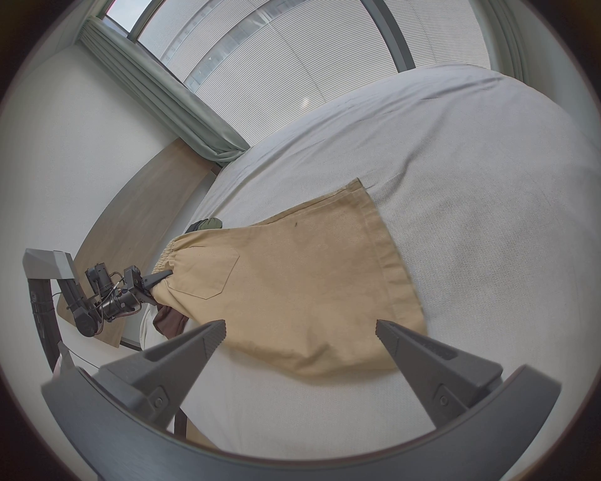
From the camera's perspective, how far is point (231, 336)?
184mm

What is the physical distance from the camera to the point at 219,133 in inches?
40.22

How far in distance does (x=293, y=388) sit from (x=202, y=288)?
0.673 feet

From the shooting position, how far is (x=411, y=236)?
0.172 m

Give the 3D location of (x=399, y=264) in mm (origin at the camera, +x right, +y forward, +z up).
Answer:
(111, 163, -26)

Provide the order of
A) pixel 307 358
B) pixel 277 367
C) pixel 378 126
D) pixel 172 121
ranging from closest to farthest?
pixel 307 358 → pixel 277 367 → pixel 378 126 → pixel 172 121

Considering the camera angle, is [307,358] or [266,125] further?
[266,125]

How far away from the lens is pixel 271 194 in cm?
43.4

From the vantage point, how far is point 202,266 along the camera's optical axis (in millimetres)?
271

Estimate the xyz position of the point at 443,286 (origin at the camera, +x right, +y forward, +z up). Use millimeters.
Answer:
(143, 126, -45)

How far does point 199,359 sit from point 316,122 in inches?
31.11

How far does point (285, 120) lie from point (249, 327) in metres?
1.323

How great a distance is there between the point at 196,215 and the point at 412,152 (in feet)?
3.443

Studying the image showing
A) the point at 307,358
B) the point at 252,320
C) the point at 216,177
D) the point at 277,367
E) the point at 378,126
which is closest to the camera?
the point at 307,358

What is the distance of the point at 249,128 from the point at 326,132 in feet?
3.115

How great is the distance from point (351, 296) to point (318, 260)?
69 millimetres

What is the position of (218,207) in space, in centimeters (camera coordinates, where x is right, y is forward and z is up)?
(-34.6, 64.4, 14.3)

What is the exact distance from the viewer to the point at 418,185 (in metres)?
0.196

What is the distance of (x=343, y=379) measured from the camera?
5.22 inches

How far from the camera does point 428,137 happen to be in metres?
0.227

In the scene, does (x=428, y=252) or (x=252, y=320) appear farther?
(x=252, y=320)

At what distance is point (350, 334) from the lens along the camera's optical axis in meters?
0.137
